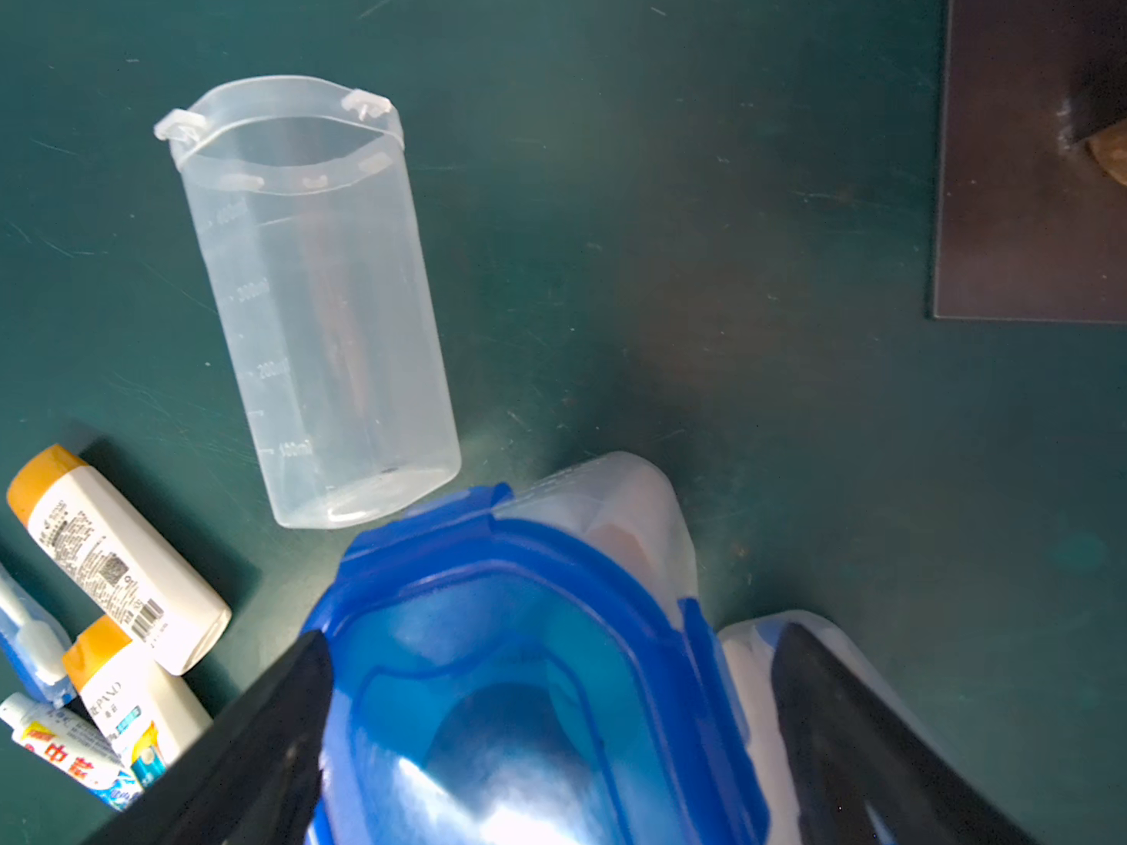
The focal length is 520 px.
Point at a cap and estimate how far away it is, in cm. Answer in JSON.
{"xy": [55, 462], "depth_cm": 24.6}
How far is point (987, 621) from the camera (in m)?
0.213
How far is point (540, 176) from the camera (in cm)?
23.2
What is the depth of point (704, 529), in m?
0.227
